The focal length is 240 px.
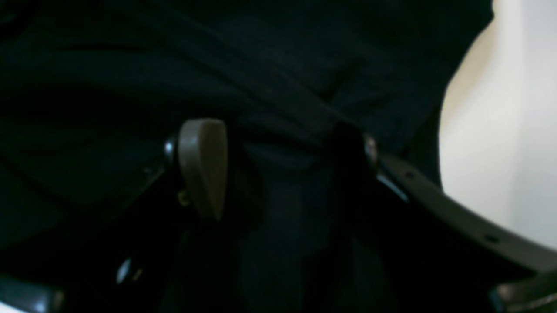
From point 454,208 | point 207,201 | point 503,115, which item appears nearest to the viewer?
point 454,208

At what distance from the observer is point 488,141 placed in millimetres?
124

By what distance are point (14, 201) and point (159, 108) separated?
78 mm

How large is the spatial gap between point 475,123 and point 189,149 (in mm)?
142

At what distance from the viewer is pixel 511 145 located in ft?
0.41

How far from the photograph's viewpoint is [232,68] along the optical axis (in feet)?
0.39

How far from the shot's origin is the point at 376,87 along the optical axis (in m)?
0.12

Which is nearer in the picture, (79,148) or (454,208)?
(454,208)

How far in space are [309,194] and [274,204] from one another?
1.7 centimetres

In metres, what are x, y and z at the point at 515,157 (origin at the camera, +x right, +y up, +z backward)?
(0.124, 0.000, -0.123)

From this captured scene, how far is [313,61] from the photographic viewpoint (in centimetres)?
12.5

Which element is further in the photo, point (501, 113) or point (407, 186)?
point (501, 113)

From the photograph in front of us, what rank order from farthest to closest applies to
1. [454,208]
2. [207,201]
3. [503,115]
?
[503,115] → [207,201] → [454,208]

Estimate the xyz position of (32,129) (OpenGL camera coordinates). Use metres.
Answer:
(-0.119, 0.013, -0.113)

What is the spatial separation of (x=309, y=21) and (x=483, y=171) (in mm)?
121

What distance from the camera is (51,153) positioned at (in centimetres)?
11.2

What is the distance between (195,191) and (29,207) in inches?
3.45

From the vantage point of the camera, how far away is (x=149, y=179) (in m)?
0.08

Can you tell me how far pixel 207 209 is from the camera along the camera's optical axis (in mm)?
91

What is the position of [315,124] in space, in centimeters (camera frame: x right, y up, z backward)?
(1.8, 1.6, -11.5)

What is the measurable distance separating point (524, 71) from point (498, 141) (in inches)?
1.66

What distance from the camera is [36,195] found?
4.28 inches

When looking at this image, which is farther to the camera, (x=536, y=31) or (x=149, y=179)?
(x=536, y=31)
